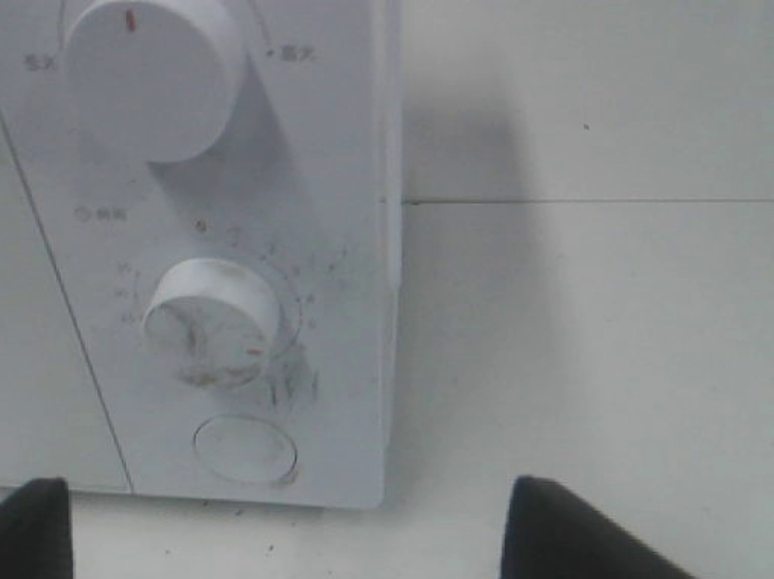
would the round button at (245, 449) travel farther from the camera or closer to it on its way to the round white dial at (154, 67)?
closer
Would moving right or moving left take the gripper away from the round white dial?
right
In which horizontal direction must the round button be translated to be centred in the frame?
right
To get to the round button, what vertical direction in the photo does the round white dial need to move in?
down
